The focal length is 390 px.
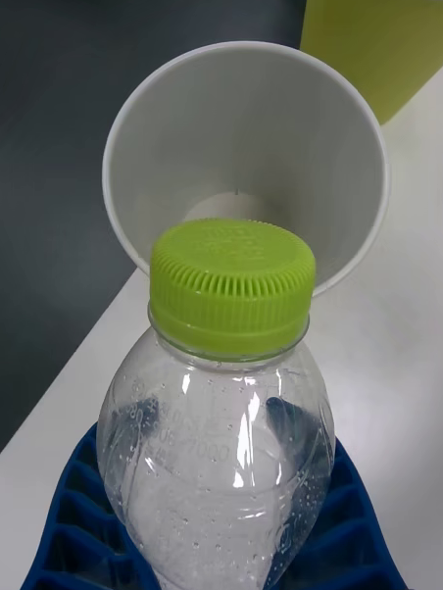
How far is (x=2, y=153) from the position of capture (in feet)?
3.909

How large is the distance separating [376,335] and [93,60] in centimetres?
114.5

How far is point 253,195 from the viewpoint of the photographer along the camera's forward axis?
0.501 metres

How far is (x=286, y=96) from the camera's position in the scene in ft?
1.068

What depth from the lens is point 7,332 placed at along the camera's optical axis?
115.9 cm

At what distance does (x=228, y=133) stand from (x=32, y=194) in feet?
3.279

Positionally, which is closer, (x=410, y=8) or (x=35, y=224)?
(x=410, y=8)

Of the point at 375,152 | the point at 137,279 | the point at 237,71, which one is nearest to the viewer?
the point at 375,152

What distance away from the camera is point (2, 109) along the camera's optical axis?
3.807 ft

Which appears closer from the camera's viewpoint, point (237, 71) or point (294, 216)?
point (237, 71)

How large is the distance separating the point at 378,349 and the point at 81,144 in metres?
1.058

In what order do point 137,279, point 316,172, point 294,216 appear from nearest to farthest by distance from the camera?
point 316,172 → point 294,216 → point 137,279

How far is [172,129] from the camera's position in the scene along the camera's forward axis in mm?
343

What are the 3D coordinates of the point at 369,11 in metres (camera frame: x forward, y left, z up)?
(0.333, -0.130, 0.248)

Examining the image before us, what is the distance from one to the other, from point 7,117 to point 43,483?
1.146m

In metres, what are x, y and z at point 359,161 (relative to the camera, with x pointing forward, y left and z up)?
(0.304, -0.109, 0.106)

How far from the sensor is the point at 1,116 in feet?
3.826

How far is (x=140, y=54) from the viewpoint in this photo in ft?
3.730

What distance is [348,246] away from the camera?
0.296m

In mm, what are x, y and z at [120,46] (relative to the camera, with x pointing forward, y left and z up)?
(1134, 304, 746)

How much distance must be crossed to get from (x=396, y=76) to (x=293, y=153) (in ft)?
0.480

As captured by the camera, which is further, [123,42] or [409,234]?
[123,42]

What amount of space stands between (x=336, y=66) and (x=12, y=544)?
0.664 metres
